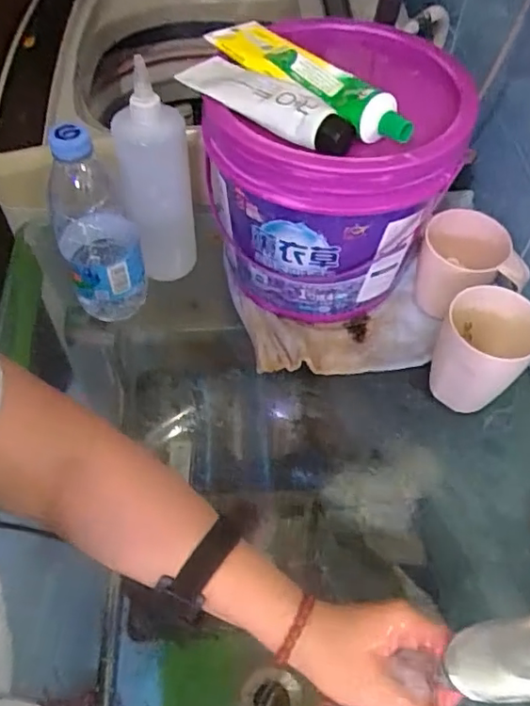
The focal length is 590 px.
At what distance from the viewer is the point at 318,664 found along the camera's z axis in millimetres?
386

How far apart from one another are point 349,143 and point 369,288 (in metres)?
0.164

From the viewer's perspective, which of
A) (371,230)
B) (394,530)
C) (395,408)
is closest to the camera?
(371,230)

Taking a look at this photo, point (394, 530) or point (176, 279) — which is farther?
point (394, 530)

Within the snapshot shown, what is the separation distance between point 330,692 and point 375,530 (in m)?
0.446

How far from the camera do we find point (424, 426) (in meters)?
0.546

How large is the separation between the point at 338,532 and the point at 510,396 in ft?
1.227

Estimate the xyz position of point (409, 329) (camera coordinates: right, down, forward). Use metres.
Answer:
(0.147, -0.023, 0.598)

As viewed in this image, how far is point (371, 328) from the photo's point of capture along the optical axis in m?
0.610

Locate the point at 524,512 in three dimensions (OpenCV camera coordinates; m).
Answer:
(0.223, 0.137, 0.503)

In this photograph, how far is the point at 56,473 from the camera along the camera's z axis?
1.224 ft

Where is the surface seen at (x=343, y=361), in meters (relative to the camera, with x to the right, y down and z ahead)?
(0.077, 0.009, 0.576)

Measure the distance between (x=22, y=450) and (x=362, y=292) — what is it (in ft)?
1.140

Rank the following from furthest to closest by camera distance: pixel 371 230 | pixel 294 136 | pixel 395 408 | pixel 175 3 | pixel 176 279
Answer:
pixel 175 3, pixel 176 279, pixel 395 408, pixel 371 230, pixel 294 136

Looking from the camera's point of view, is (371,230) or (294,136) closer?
(294,136)

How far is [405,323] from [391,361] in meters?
0.048

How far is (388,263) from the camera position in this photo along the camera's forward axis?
21.63 inches

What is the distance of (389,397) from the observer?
0.561 metres

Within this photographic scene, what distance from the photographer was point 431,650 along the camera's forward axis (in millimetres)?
387

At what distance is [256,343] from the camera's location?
1.902 ft

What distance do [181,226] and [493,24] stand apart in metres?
0.462

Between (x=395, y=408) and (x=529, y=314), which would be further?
(x=395, y=408)

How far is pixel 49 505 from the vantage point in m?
0.388
